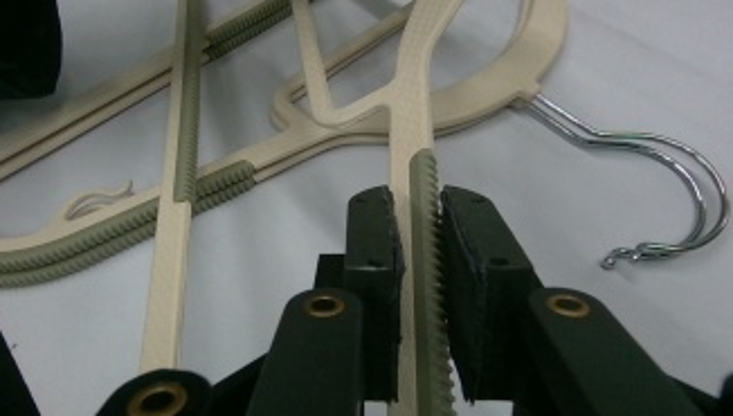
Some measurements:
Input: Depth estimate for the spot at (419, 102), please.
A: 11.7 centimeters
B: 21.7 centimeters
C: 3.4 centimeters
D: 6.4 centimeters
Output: A: 11.7 centimeters
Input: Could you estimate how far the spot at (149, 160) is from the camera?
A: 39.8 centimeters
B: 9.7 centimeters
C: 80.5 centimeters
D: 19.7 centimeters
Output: D: 19.7 centimeters
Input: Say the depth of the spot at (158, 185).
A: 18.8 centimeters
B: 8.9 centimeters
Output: A: 18.8 centimeters
